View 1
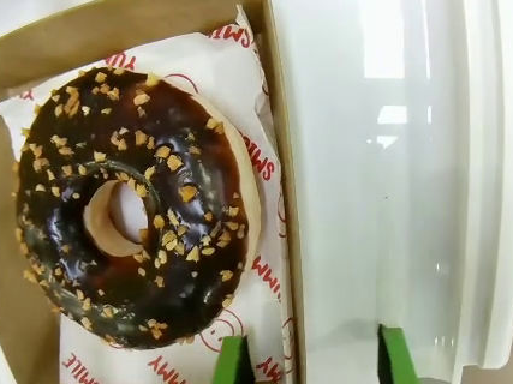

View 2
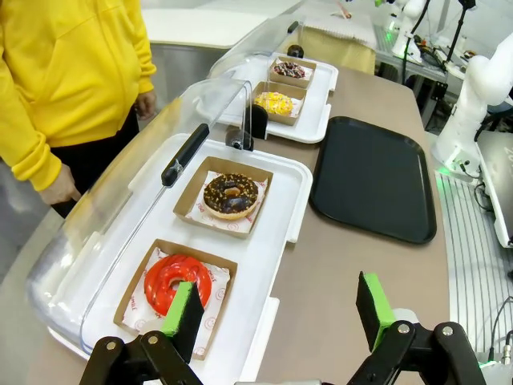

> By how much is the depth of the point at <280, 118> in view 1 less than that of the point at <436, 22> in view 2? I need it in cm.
175.2 cm
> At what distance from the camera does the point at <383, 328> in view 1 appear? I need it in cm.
13.9 cm
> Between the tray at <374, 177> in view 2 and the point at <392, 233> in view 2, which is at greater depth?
the tray at <374, 177> in view 2
